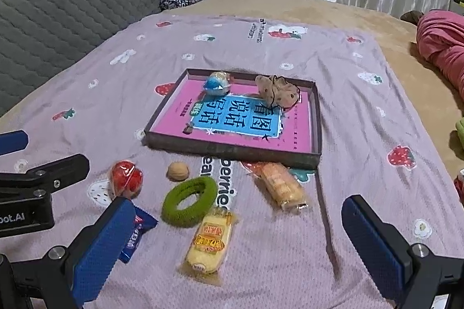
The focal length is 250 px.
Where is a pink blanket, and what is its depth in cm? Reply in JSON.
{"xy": [440, 40], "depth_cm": 65.4}
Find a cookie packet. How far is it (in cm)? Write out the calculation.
Position in the image: (282, 185)
Endpoints: (269, 193), (292, 175)
Size in the image = sqrt((292 - 269)^2 + (193 - 175)^2) = 29 px
True size ≈ 4.1 cm
Distance = focal length * true size / size in the image = 250 * 4.1 / 29 = 35.3 cm
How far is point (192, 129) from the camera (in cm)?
46.4
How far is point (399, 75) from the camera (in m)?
0.662
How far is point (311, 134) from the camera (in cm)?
45.2
